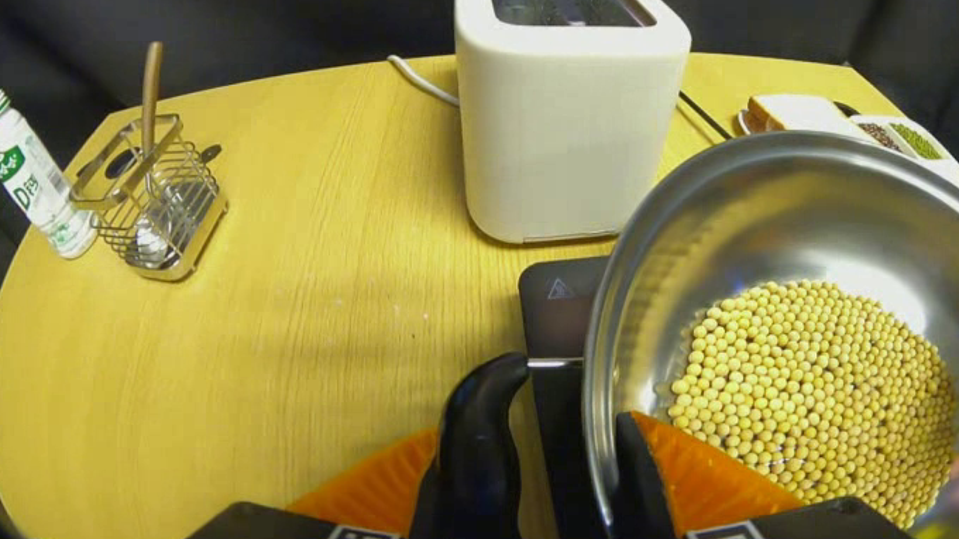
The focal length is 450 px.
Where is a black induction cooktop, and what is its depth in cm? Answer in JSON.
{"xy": [556, 302], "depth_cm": 21.6}
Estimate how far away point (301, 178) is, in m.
0.352
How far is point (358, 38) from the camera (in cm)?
55.8
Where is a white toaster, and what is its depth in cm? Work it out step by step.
Location: (566, 105)
Edges: (457, 98), (679, 98)
Span in the image = 679 - 457 = 222 px
True span ≈ 11.7 cm
Depth = focal length · true span / span in the image = 450 · 11.7 / 222 = 23.7 cm
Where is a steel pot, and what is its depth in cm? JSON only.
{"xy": [798, 210], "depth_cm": 20.5}
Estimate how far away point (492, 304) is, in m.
0.276
